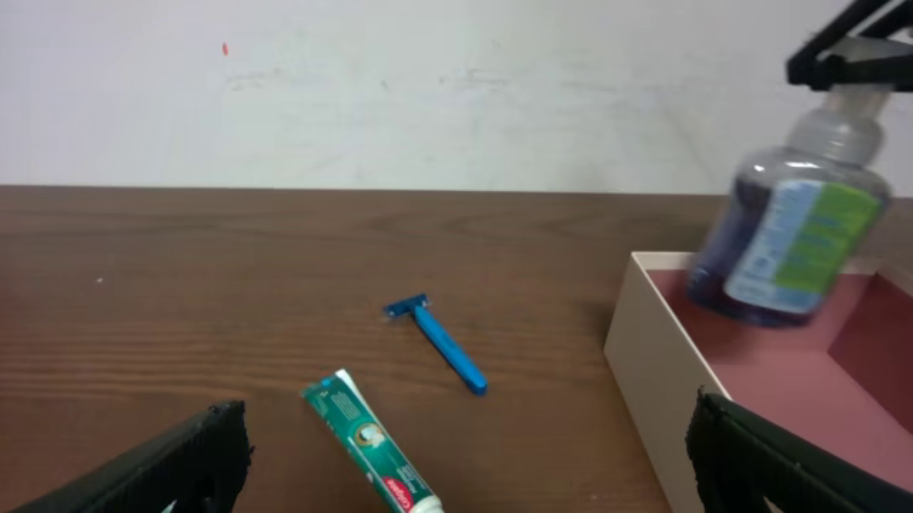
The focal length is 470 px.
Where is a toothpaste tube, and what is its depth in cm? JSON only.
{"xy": [334, 398], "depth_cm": 29.8}
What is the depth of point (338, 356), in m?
0.348
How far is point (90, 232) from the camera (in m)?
0.484
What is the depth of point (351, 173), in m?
0.599
